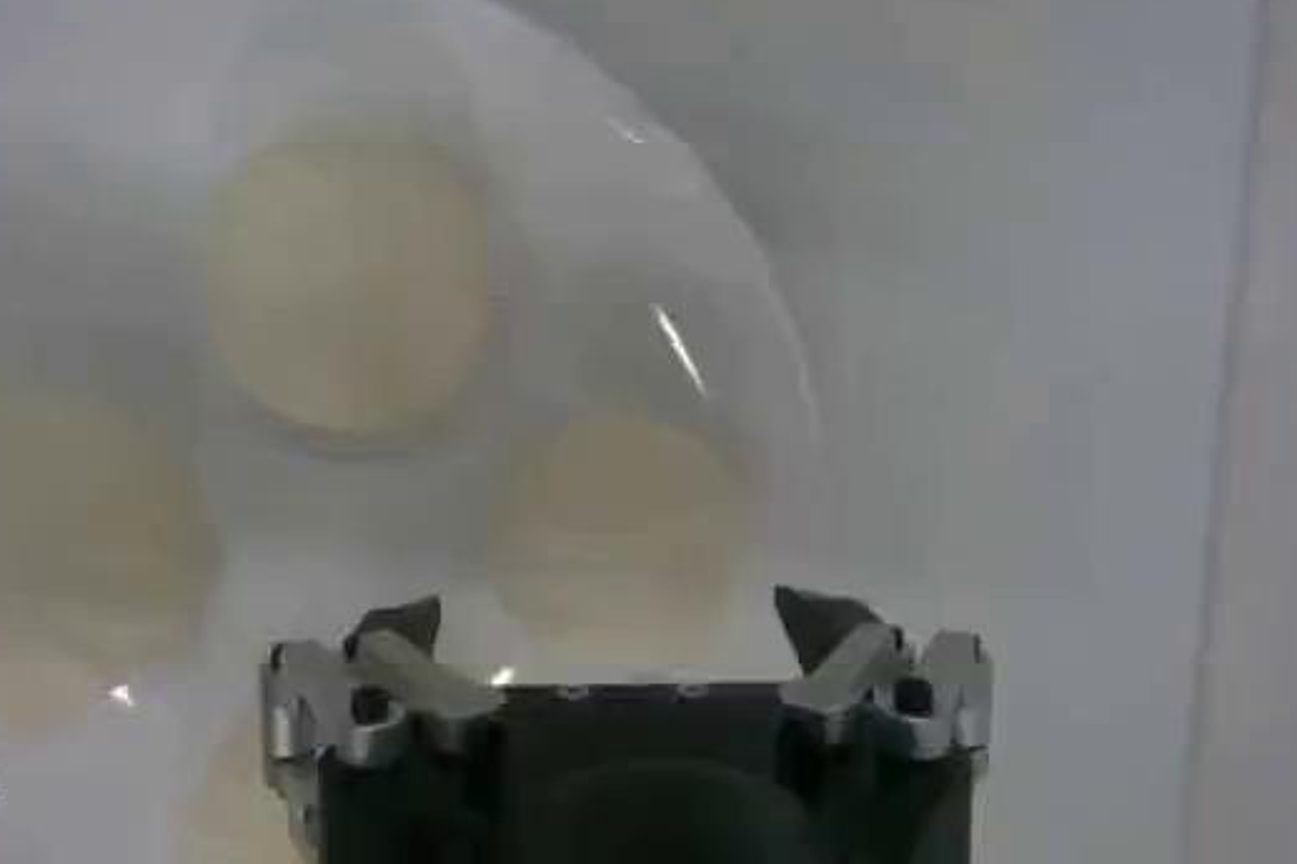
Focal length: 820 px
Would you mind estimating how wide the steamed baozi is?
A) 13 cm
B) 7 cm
B) 7 cm
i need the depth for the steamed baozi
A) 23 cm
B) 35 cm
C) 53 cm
A) 23 cm
